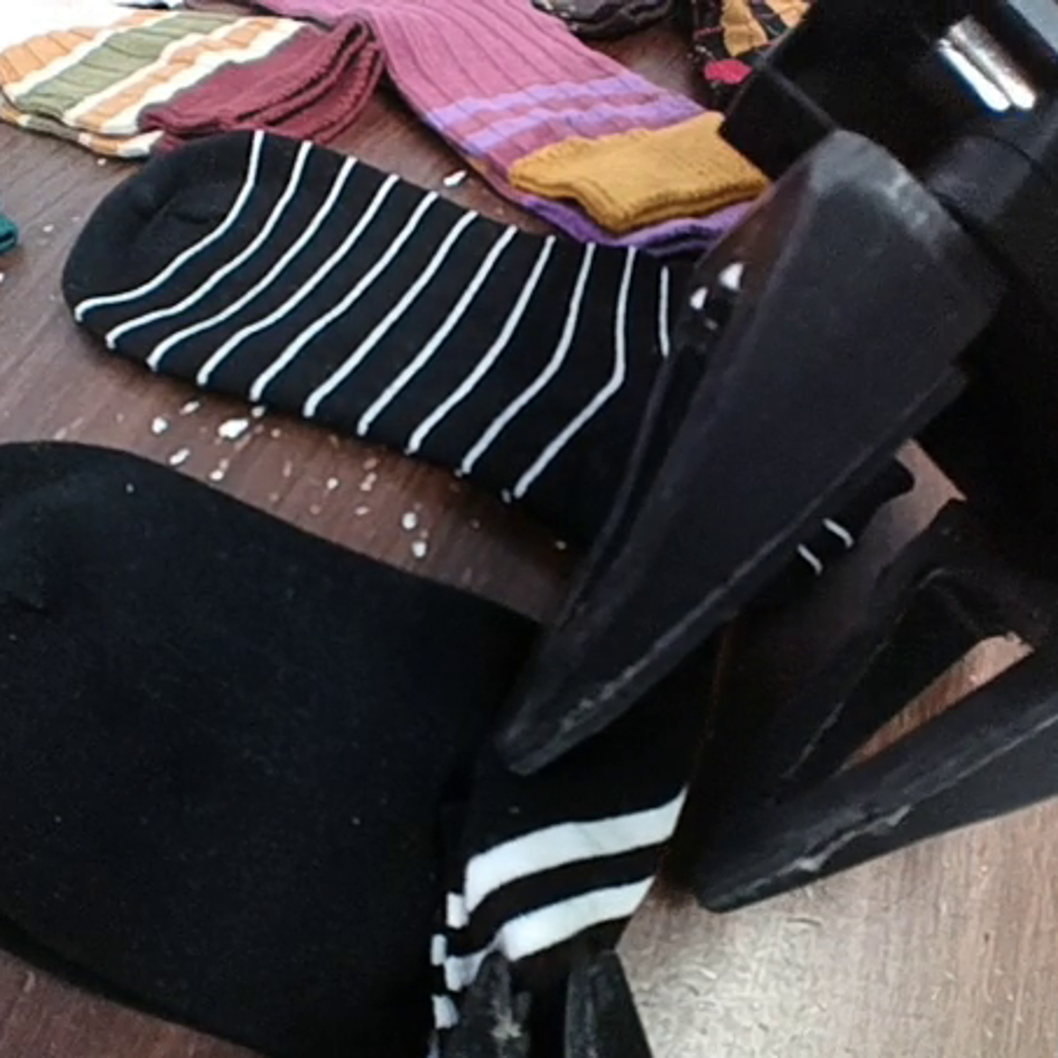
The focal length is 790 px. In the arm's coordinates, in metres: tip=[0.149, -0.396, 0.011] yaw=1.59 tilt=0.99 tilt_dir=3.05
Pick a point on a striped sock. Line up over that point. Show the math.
Striped sock: at (489, 71)
Spot straight below the gripper: (541, 986)
Error right in the picture ~ -0.019 m
Error up in the picture ~ 0.243 m
Picture right, in the arm's axes = (cos(yaw), sin(yaw)) = (cos(1.59), sin(1.59)) = (-0.019, 1.000)
Picture up, in the arm's axes = (-sin(yaw), cos(yaw)) = (-1.000, -0.019)
Move = error right * picture right + error up * picture up = -0.019 * (-0.019, 1.000) + 0.243 * (-1.000, -0.019) = (-0.243, -0.024) m
Goal = tip + move = (0.149, -0.396) + (-0.243, -0.024) = (-0.094, -0.420) m
Distance to move = sqrt((-0.243)**2 + (-0.024)**2) = 0.244 m
Lined up before the move (within 0.02 m)? 0.244 >= 0.02, so no
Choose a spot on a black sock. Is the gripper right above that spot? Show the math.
Black sock: at (162, 736)
Spot straight below the gripper: (541, 986)
Error right in the picture ~ -0.056 m
Error up in the picture ~ 0.031 m
Picture right, in the arm's axes = (cos(yaw), sin(yaw)) = (cos(1.59), sin(1.59)) = (-0.019, 1.000)
Picture up, in the arm's axes = (-sin(yaw), cos(yaw)) = (-1.000, -0.019)
Move = error right * picture right + error up * picture up = -0.056 * (-0.019, 1.000) + 0.031 * (-1.000, -0.019) = (-0.030, -0.057) m
Goal = tip + move = (0.149, -0.396) + (-0.030, -0.057) = (0.119, -0.453) m
Distance to move = sqrt((-0.030)**2 + (-0.057)**2) = 0.064 m
Lined up (within 0.02 m)? 0.064 >= 0.02, so no
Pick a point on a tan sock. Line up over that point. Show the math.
Tan sock: at (641, 176)
Spot straight below the gripper: (541, 986)
Error right in the picture ~ 0.024 m
Error up in the picture ~ 0.184 m
Picture right, in the arm's axes = (cos(yaw), sin(yaw)) = (cos(1.59), sin(1.59)) = (-0.019, 1.000)
Picture up, in the arm's axes = (-sin(yaw), cos(yaw)) = (-1.000, -0.019)
Move = error right * picture right + error up * picture up = 0.024 * (-0.019, 1.000) + 0.184 * (-1.000, -0.019) = (-0.184, 0.021) m
Goal = tip + move = (0.149, -0.396) + (-0.184, 0.021) = (-0.035, -0.375) m
Distance to move = sqrt((-0.184)**2 + 0.021**2) = 0.185 m
Lined up before the move (within 0.02 m)? 0.185 >= 0.02, so no
